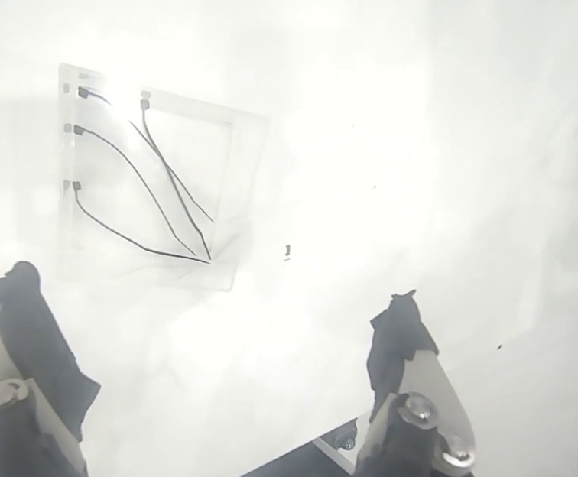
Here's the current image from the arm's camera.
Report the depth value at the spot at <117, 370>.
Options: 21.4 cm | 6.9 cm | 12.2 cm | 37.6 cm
21.4 cm
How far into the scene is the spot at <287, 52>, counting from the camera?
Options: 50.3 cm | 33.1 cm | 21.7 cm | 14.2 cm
21.7 cm
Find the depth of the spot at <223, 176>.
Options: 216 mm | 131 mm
216 mm
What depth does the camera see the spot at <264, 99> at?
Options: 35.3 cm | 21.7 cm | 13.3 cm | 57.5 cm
21.7 cm
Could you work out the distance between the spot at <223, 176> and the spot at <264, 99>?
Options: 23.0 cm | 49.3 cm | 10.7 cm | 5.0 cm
5.0 cm
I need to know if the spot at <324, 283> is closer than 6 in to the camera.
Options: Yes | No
No
